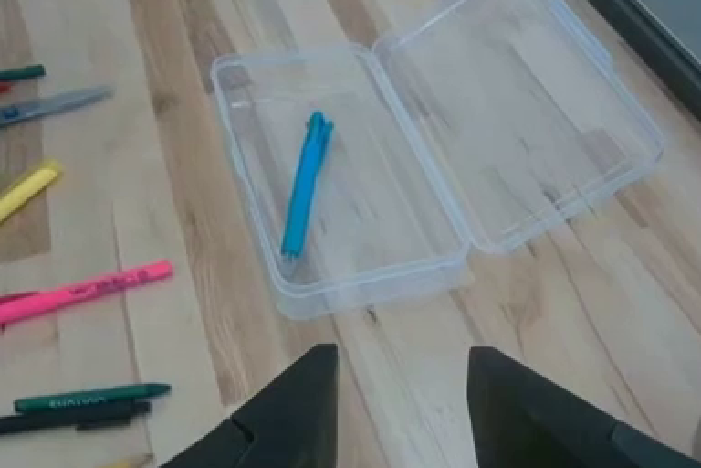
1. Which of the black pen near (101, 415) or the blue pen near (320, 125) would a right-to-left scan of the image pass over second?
the black pen
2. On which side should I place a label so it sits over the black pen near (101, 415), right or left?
left
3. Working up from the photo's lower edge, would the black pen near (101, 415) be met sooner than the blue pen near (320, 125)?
yes
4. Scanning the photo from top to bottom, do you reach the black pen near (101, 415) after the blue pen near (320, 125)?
yes
